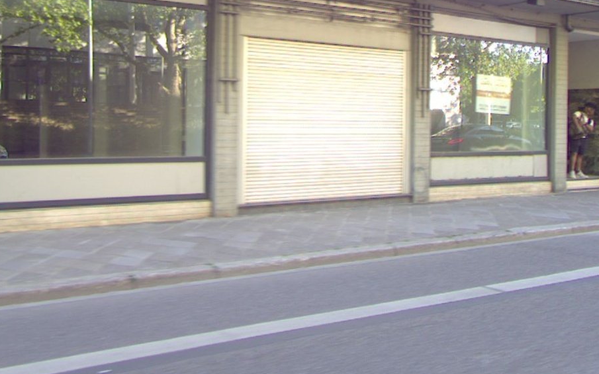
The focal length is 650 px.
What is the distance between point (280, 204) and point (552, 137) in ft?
22.7

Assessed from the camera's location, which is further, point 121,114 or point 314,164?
point 121,114

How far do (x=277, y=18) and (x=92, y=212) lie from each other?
13.1 feet

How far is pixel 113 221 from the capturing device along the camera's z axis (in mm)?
8600

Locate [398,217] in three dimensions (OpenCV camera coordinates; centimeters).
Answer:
(141, 41, 984)

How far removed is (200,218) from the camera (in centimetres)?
923

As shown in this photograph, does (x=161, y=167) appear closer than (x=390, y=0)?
Yes

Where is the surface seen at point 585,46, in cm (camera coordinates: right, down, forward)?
(672, -325, 1611)

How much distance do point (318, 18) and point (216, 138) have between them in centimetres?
263

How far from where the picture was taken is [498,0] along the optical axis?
12.7 m

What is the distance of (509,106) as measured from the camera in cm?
1473

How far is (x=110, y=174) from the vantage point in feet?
28.0

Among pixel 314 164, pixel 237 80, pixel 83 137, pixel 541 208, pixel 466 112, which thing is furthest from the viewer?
pixel 466 112

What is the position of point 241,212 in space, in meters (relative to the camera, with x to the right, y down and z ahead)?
(-0.86, 0.36, 9.70)

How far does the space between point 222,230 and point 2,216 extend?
107 inches

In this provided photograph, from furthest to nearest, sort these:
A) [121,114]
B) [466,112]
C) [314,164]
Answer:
[466,112], [121,114], [314,164]

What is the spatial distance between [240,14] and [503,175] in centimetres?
663

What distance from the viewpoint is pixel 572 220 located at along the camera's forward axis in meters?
10.6

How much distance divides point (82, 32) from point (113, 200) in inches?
258

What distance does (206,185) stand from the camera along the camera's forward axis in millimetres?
9410

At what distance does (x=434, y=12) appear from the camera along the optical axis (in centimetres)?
1202

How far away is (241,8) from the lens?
9495 mm

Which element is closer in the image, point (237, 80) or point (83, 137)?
point (237, 80)
